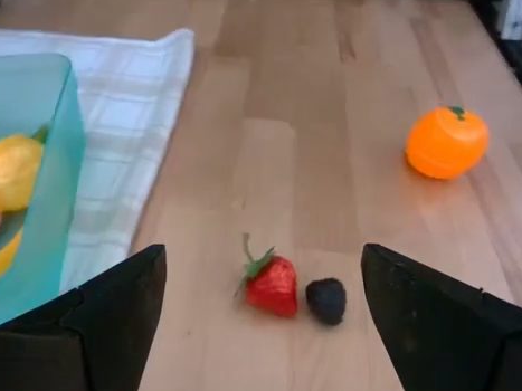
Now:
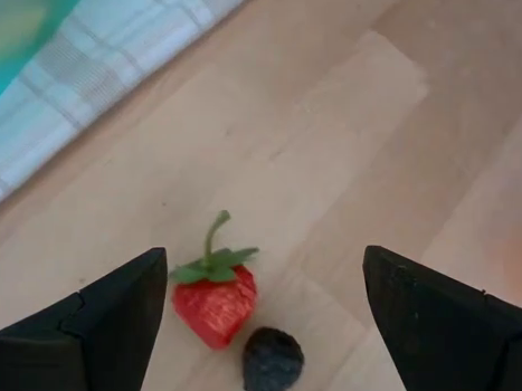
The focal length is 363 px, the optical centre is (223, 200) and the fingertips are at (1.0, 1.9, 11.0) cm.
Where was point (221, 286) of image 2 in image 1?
[272, 265]
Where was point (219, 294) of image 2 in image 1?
[274, 269]
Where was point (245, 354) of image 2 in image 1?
[310, 302]
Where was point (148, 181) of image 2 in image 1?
[186, 252]
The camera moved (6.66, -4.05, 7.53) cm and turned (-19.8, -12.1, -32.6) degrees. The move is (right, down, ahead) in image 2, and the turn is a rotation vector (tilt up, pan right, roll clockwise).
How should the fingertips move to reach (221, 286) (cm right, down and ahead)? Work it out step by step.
Same point in image 1: (272, 265)
Lens distortion: small
Without the rotation = (272, 265) rotated by (19.8, 12.1, 32.6) degrees = (339, 184)
Parallax in x = 339 - 221 = 118 px
Pixels from centre = 339 - 223 = 116 px
Depth = (focal length × move right - pixels from centre × move ahead) / parallax = (363 × 6.66 - 116 × 7.53) / 118 = (2417.58 - 873.48) / 118 = 1544.1 / 118 = 13.1 cm
Right of the camera = (x - centre x) × depth / focal length = (221 - 223) × 13.1 / 363 = -0.1 cm
Down from the camera = (y - centre y) × depth / focal length = (286 - 200) × 13.1 / 363 = 3.1 cm
From the fingertips = (right, down, depth) - fingertips = (-0.1, 3.1, 13.1) - (1.0, 1.9, 11.0) = (-1.1, 1.2, 2.1) cm
Between the fingers? no
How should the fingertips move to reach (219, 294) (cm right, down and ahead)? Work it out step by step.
Same point in image 1: (274, 269)
Lens distortion: small
Without the rotation = (274, 269) rotated by (19.8, 12.1, 32.6) degrees = (339, 188)
Parallax in x = 339 - 219 = 120 px
Pixels from centre = 339 - 223 = 116 px
Depth = (focal length × move right - pixels from centre × move ahead) / parallax = (363 × 6.66 - 116 × 7.53) / 120 = (2417.58 - 873.48) / 120 = 1544.1 / 120 = 12.9 cm
Right of the camera = (x - centre x) × depth / focal length = (219 - 223) × 12.9 / 363 = -0.1 cm
Down from the camera = (y - centre y) × depth / focal length = (294 - 200) × 12.9 / 363 = 3.3 cm
From the fingertips = (right, down, depth) - fingertips = (-0.1, 3.3, 12.9) - (1.0, 1.9, 11.0) = (-1.1, 1.4, 1.9) cm
Between the fingers? no
